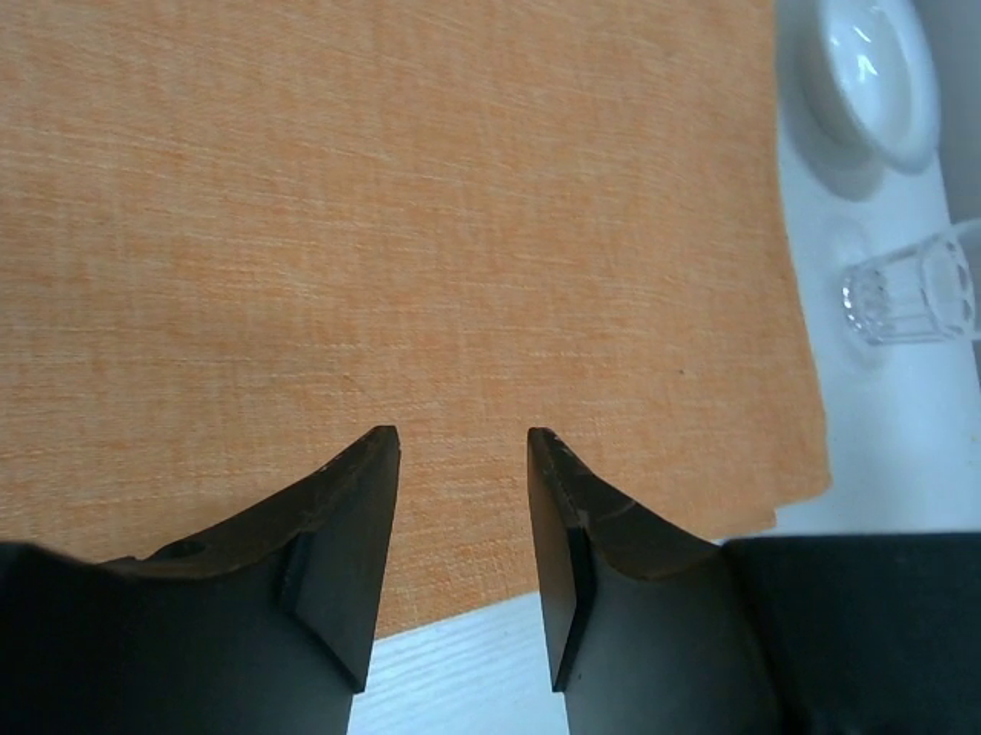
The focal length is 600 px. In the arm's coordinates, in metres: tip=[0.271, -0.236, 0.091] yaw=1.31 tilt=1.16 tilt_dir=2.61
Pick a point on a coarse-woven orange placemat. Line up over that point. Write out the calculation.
Coarse-woven orange placemat: pixel (298, 225)
Where the gripper would land: (365, 457)
Error right in the image ≈ -0.029 m
Error up in the image ≈ 0.080 m
Image right, in the arm's axes = (cos(yaw), sin(yaw)) = (cos(1.31), sin(1.31)) = (0.258, 0.966)
Image up, in the arm's axes = (-sin(yaw), cos(yaw)) = (-0.966, 0.258)
Move = error right × image right + error up × image up = -0.029 × (0.258, 0.966) + 0.080 × (-0.966, 0.258) = (-0.085, -0.007) m
Goal = tip + move = (0.271, -0.236) + (-0.085, -0.007) = (0.186, -0.243) m
Distance to move = √((-0.085)² + (-0.007)²) = 0.085 m
Lined up to begin with (within 0.02 m)? 0.085 ≥ 0.02, so no
